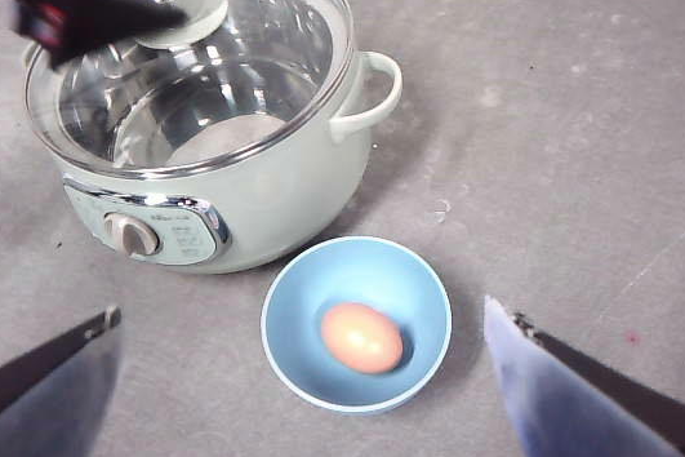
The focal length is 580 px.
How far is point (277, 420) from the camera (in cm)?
38.9
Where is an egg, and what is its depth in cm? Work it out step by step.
Position in the image: (361, 338)
Edge pixels: (321, 318), (400, 357)
Span in the image = sqrt((400 - 321)**2 + (357 - 318)**2) = 88 px
Actual span ~ 5.8 cm
Depth = focal length * actual span / span in the image = 580 * 5.8 / 88 = 38.2 cm
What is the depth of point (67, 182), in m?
0.393
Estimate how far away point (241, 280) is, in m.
0.458
